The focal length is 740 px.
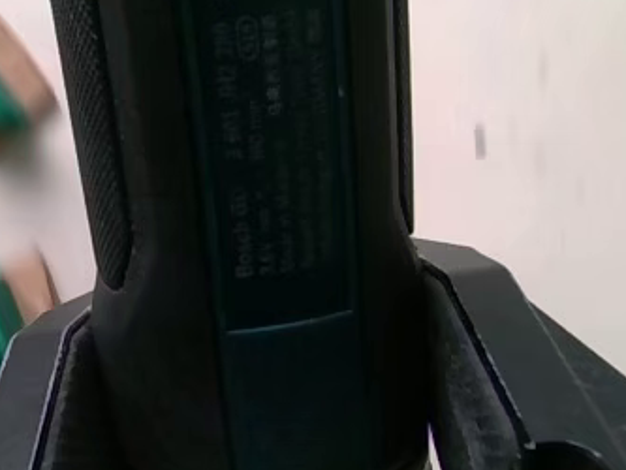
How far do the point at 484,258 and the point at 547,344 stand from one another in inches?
0.56

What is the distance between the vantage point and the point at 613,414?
66 millimetres

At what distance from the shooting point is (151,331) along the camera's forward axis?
0.226ft

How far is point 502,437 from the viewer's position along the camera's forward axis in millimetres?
64

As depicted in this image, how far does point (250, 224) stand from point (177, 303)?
0.033ft

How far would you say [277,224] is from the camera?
6.6cm

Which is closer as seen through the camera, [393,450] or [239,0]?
[239,0]

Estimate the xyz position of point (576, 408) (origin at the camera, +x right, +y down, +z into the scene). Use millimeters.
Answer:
(22, 15, 65)

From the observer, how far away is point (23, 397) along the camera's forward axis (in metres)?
0.07

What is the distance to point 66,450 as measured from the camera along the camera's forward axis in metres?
0.06

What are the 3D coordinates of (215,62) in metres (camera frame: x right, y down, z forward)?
(-0.008, -0.014, 0.061)

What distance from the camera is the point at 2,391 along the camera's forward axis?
0.225 feet

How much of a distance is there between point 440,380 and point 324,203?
24 millimetres

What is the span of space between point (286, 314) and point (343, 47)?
25 mm

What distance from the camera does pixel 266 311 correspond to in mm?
69

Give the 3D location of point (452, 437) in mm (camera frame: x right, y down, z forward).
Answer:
(14, 20, 76)

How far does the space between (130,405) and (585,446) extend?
42 millimetres

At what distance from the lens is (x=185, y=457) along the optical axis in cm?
7.4
